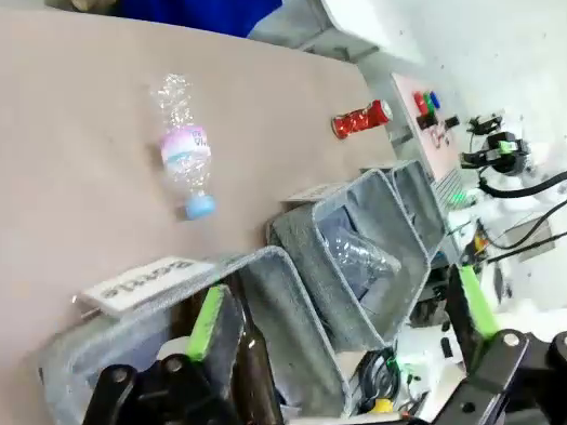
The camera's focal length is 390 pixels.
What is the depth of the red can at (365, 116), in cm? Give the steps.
True span ≈ 12.8 cm
Edge pixels: (334, 128), (390, 108)
Span in the image = √((390 − 334)² + (128 − 108)²) = 59 px
Depth = focal length × true span ÷ span in the image = 390 × 12.8 ÷ 59 = 84.6 cm
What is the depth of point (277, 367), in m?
0.446
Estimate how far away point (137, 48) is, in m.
0.440
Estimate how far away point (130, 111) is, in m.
0.403
